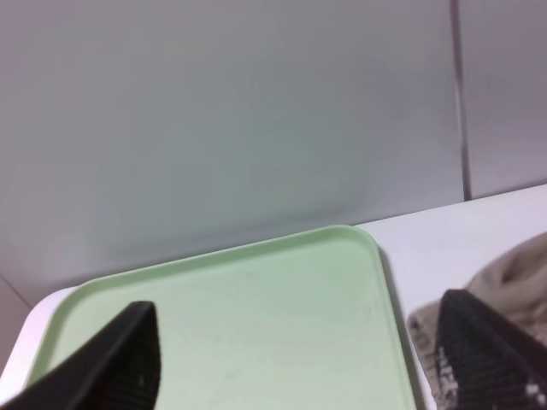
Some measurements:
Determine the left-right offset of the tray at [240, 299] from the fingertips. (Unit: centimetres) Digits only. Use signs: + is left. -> +3.0
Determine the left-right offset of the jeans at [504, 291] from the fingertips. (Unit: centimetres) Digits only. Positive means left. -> -14.2
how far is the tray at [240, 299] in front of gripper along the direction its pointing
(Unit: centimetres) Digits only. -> 22.4
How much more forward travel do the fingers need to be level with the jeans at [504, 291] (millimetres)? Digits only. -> 183
